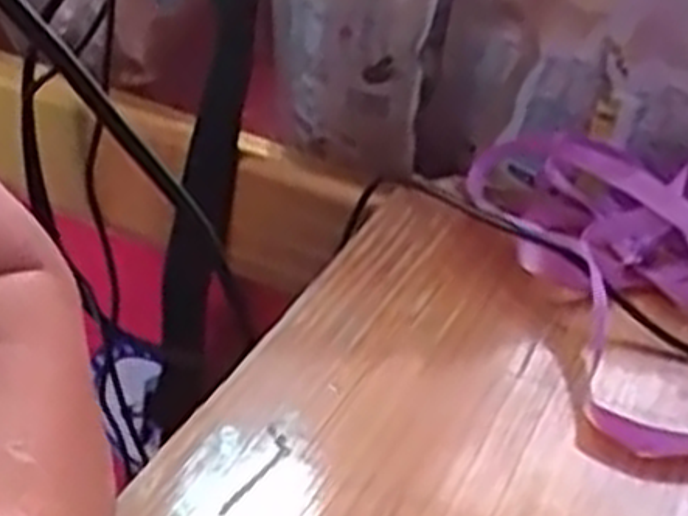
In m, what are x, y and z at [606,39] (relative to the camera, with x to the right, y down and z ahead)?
(0.112, -0.093, 0.528)

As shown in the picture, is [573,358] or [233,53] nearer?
[573,358]

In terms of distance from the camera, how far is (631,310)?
0.419 m

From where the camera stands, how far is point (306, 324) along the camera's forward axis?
41.0cm

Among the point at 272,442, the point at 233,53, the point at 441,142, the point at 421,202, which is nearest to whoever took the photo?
the point at 272,442

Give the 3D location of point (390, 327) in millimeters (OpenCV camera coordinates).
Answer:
(15, 23, 406)

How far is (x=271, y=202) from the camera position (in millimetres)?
564

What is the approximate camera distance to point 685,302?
437 millimetres

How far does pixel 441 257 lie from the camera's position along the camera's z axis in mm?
448

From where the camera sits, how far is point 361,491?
0.330 metres

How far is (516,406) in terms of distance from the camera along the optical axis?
0.369m

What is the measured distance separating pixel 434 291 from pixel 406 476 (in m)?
0.106

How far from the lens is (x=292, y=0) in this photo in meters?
0.571

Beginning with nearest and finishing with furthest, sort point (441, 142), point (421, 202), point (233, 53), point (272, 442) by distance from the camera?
1. point (272, 442)
2. point (421, 202)
3. point (233, 53)
4. point (441, 142)

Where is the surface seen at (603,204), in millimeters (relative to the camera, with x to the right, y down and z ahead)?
(103, -21, 494)

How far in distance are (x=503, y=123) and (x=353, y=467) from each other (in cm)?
26.3

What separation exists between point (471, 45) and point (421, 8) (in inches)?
1.08

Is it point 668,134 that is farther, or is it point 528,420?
point 668,134

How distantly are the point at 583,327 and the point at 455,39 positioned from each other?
0.195m

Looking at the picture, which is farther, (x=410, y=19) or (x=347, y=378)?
(x=410, y=19)

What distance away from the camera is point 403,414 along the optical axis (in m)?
0.363

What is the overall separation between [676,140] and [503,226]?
138 millimetres

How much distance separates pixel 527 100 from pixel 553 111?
13 millimetres
